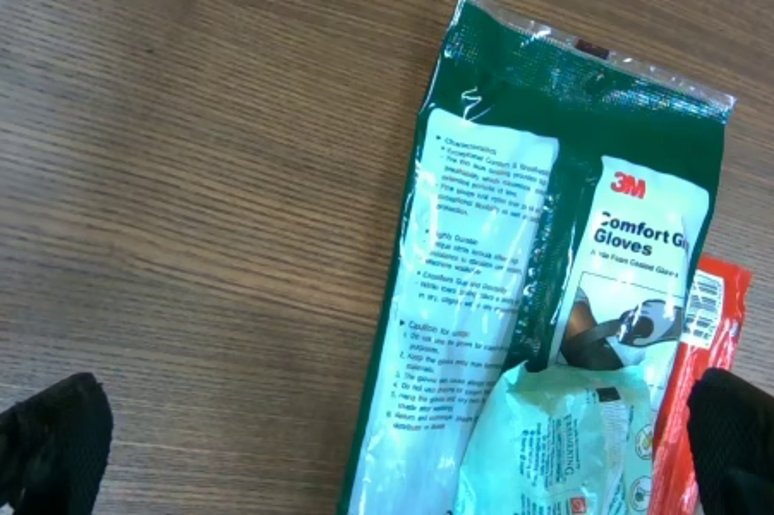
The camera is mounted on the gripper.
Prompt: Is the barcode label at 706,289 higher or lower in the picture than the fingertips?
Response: Higher

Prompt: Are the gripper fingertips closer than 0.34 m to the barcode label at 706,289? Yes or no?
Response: Yes

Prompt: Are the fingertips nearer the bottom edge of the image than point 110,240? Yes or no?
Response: Yes

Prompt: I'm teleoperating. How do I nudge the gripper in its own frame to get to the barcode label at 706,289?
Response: Right by 131 mm, down by 64 mm, forward by 128 mm

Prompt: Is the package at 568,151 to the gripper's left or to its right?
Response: Right

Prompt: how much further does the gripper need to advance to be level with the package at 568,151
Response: 129 mm

